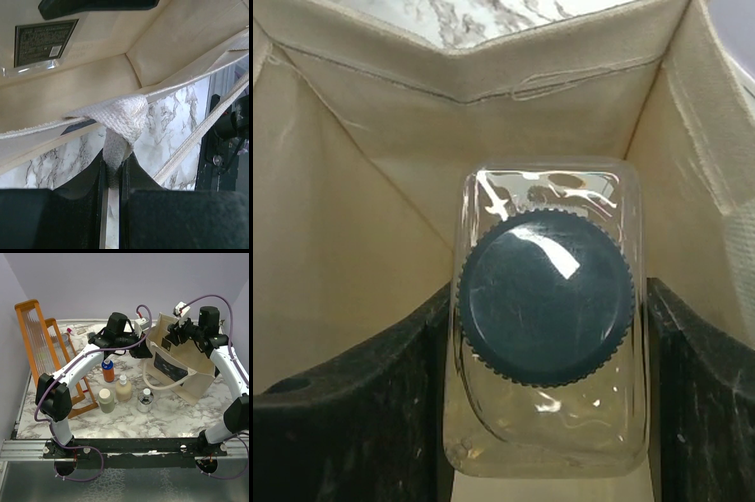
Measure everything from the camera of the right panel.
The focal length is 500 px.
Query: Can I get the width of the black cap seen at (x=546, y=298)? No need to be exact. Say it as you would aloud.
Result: Thirty-three millimetres.
